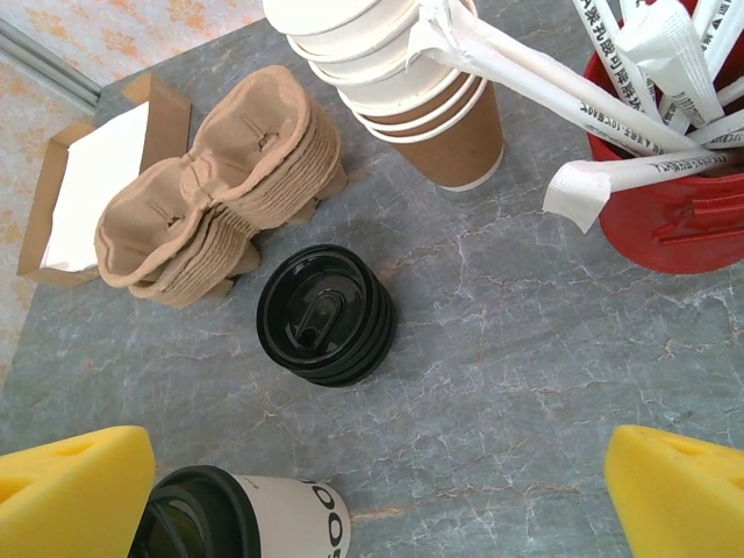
Operator: In a depth map where nearer surfaces are rendered brighter, which of the red cup or the top round black plastic lid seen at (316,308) would appear darker?
Robot: The top round black plastic lid.
Operator: If the picture were mirrored horizontally, on which side of the top round black plastic lid would the red cup show up, left or right?
Robot: Left.
Operator: If the two were slid sideways, each keeping its distance from the camera, until they overlapped in the picture, which of the top round black plastic lid or the red cup would be on top?
Robot: The red cup.
Operator: Which edge of the red cup, right or left as the camera sees it, should a person grab to hold it at the end farthest from the gripper?
Robot: Right.
